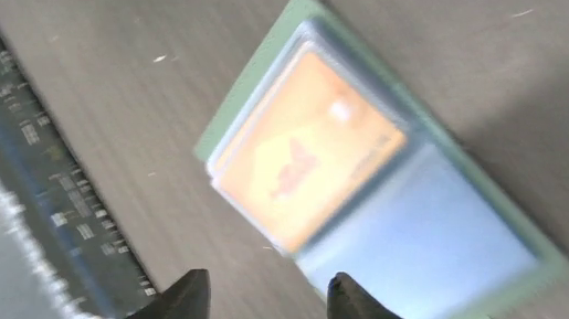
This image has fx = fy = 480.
From the tips of the fingers, how far is it to the logo seen at (305, 161)? Around 8.5 cm
